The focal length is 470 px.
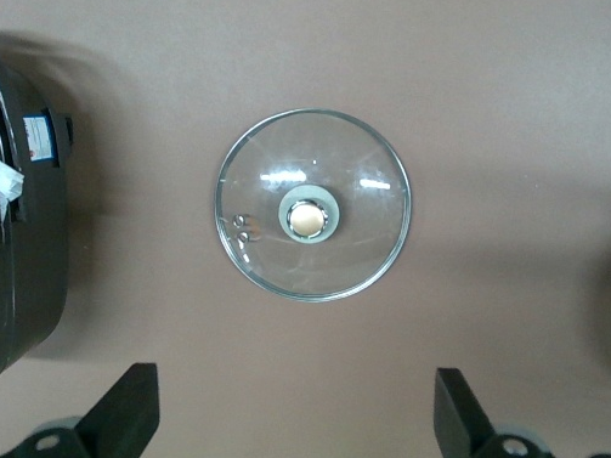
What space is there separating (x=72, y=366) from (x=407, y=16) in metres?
0.629

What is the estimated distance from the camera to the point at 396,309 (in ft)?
1.993

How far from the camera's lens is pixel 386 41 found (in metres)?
0.531

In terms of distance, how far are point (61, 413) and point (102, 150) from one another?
1.256 ft

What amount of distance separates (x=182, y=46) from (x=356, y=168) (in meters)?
0.249

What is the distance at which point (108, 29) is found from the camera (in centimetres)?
55.1

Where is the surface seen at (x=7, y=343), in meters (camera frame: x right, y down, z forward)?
(-0.306, 0.117, 0.499)

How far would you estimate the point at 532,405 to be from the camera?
2.048 ft

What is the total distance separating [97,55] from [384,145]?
35.6 cm

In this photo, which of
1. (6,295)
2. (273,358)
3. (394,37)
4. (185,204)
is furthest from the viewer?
(273,358)

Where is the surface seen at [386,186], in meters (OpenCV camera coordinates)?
(0.099, -0.052, 0.567)

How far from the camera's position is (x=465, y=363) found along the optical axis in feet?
2.026

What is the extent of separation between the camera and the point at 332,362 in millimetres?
633

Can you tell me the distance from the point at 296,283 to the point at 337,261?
5.9 cm

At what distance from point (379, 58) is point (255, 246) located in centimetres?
27.1

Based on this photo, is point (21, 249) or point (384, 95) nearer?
point (21, 249)

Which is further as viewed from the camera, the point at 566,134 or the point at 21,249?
the point at 566,134

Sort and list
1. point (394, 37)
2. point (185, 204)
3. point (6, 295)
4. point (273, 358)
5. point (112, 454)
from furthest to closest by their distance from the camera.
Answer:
point (273, 358), point (185, 204), point (394, 37), point (6, 295), point (112, 454)

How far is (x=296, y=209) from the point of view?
1.730ft

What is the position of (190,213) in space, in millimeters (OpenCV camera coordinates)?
(-145, -20, 599)

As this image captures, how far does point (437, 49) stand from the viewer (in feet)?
1.733

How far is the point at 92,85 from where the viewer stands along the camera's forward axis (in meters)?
0.569

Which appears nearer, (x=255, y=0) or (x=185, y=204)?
(x=255, y=0)
